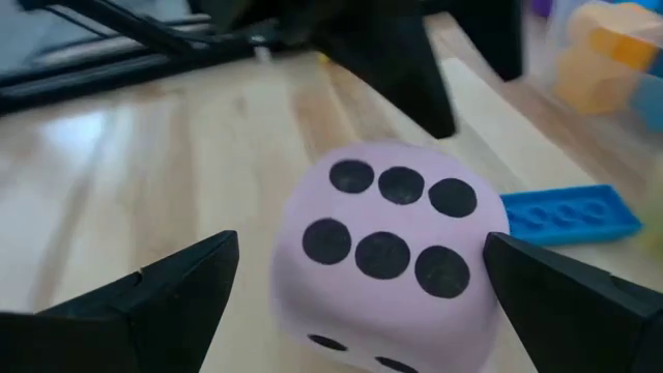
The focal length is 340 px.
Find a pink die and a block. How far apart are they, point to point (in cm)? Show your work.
Pink die: at (383, 296), depth ≈ 10.1 cm
Block: at (597, 82), depth ≈ 25.4 cm
Difference across the image ≈ 21.7 cm
Depth difference = 25.4 − 10.1 = 15.3 cm
Total distance = √(difference across the image² + depth difference²) = √(21.7² + 15.3²) = 26.6 cm
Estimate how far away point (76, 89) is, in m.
0.360
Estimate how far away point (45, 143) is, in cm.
31.3
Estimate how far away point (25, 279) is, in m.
0.214
